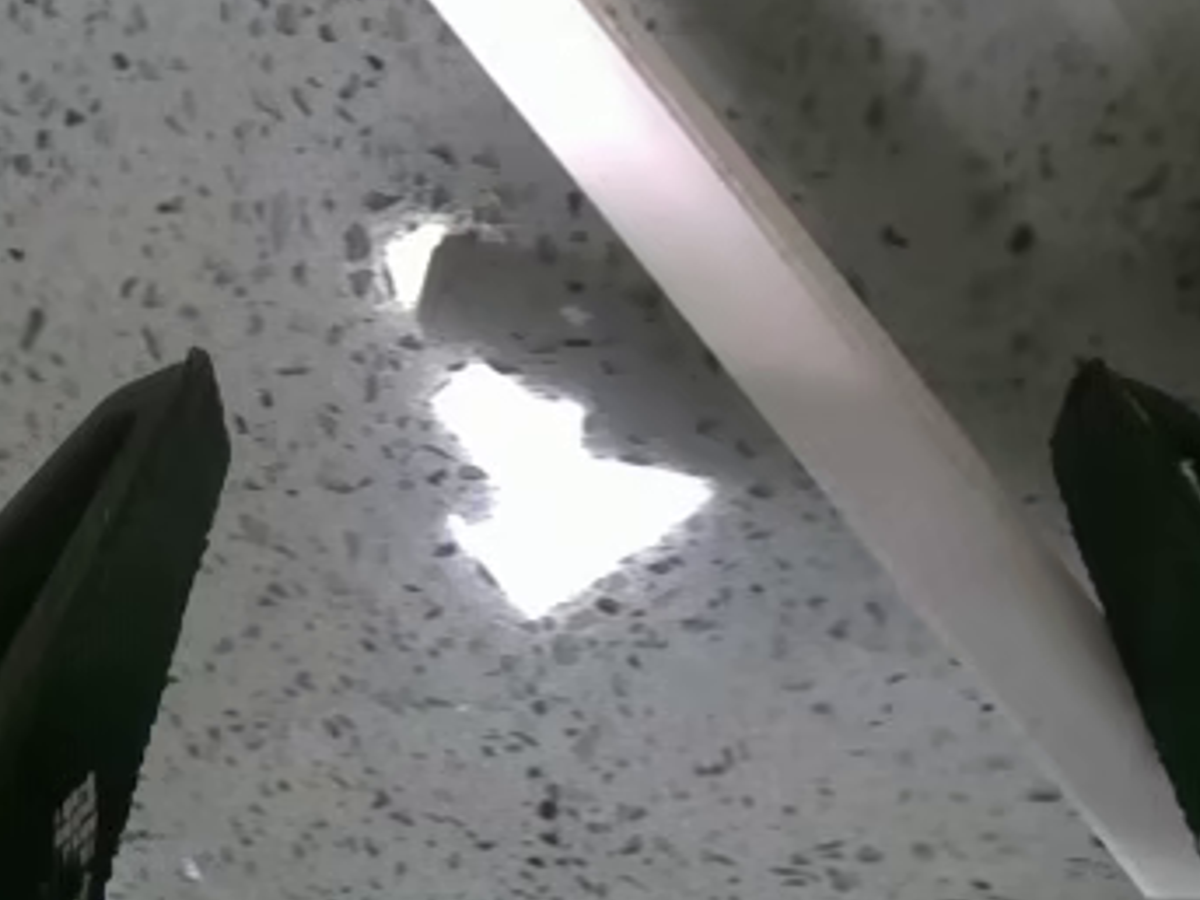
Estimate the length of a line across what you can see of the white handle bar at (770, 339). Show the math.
True size ≈ 1.4 cm
Opposite edges: (729, 373), (843, 281)
Size in pixels = √((843 − 729)² + (373 − 281)²) = 146 px
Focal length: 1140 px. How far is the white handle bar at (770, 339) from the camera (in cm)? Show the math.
Distance = focal length × true size / size in pixels = 1140 × 1.4 / 146 = 10.9 cm
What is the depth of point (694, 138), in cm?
10.2
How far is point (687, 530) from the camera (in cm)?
15.5
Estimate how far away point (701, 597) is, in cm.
15.7
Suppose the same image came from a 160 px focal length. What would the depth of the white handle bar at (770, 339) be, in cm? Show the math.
Distance = focal length × true size / size in pixels = 160 × 1.4 / 146 = 1.5 cm
